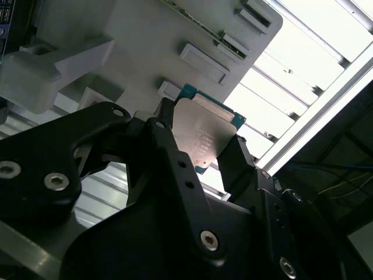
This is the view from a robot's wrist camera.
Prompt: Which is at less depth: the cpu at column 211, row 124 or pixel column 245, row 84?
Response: the cpu at column 211, row 124

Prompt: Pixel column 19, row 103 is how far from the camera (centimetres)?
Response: 13.9 cm

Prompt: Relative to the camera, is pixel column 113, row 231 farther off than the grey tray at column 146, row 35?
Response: no

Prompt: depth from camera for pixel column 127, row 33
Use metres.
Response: 0.247 m

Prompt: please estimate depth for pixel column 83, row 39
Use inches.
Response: 9.9 in

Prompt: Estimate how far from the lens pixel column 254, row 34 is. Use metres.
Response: 0.243 m

